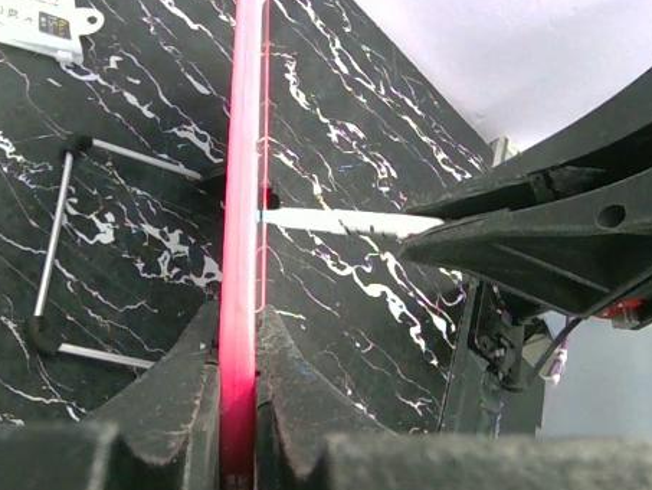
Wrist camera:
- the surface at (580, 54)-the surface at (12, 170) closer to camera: surface at (12, 170)
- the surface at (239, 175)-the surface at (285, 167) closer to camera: surface at (239, 175)
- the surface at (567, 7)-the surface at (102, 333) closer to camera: surface at (102, 333)
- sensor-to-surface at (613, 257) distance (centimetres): 24.4
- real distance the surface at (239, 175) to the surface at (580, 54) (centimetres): 78.4
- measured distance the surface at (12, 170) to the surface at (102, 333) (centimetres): 11.7
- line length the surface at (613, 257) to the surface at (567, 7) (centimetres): 62.5
